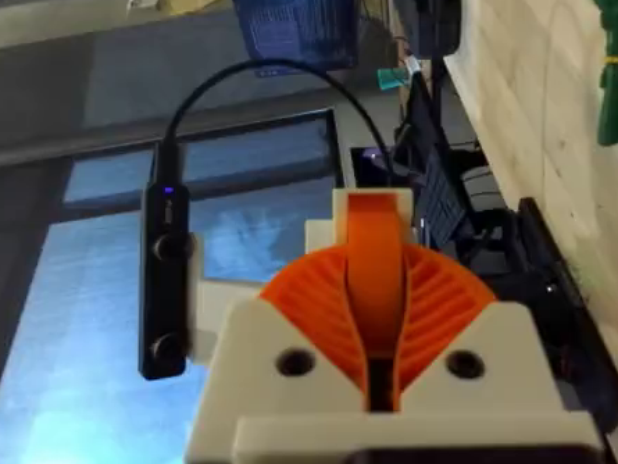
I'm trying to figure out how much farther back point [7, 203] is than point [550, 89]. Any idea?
289cm
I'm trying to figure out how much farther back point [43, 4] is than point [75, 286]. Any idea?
80cm
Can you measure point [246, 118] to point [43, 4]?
155cm
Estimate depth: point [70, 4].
367cm
